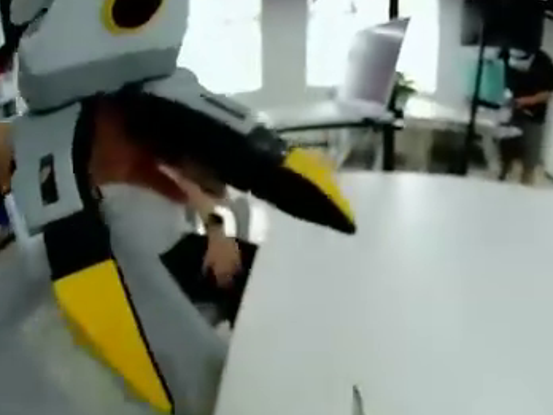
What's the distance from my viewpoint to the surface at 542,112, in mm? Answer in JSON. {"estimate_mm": 1790}
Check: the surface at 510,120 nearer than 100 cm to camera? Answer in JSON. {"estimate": false}
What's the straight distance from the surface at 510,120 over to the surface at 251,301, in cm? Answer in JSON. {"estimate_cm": 239.1}
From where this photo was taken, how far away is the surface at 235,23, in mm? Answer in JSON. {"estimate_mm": 3701}
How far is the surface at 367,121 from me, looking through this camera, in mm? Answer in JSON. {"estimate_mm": 675}
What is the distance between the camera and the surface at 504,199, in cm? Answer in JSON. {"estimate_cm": 54.6}
